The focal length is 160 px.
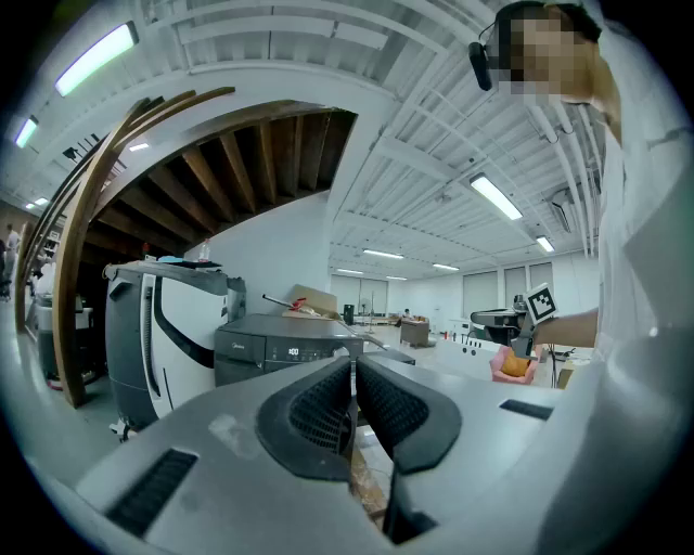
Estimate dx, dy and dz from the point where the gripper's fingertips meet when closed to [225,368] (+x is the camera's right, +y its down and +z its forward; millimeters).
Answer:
(-464, 283, 364)

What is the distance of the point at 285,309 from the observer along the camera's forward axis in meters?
1.899

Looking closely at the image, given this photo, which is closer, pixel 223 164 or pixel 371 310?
pixel 223 164

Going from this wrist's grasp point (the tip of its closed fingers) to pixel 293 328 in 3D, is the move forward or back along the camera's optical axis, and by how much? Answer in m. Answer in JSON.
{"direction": "forward", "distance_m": 0.595}

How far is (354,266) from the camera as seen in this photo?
18.340ft

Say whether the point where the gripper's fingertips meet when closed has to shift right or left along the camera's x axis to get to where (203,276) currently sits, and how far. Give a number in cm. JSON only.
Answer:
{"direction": "left", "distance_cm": 74.4}

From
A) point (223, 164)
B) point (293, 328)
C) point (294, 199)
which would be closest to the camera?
point (293, 328)

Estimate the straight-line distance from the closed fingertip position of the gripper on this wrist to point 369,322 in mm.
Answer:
6248

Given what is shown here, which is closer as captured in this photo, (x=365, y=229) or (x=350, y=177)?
(x=350, y=177)

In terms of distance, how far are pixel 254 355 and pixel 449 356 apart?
3.504 metres

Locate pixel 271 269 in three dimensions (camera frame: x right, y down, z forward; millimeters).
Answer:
(-928, -92, 1861)

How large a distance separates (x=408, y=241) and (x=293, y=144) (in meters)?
3.269

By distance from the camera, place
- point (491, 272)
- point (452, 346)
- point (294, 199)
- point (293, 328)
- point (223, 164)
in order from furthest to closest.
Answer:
point (491, 272)
point (452, 346)
point (294, 199)
point (223, 164)
point (293, 328)

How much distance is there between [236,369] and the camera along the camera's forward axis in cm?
48.2

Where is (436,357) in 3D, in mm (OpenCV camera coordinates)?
(2013, 1851, 3301)

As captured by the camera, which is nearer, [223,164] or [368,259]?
[223,164]

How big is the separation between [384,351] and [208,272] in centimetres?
144.2

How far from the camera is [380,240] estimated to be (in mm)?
3899

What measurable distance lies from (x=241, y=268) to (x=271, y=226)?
24.87 inches

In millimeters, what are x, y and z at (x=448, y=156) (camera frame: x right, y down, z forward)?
(1083, -1317, 1388)

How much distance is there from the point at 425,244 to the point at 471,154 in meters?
2.657

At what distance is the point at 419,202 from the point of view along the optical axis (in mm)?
2306

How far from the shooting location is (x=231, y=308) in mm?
1248

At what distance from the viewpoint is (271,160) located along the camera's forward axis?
122.9cm

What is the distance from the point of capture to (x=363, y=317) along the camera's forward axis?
595.7cm

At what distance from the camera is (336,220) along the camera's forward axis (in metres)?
2.882

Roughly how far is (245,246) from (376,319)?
5.366m
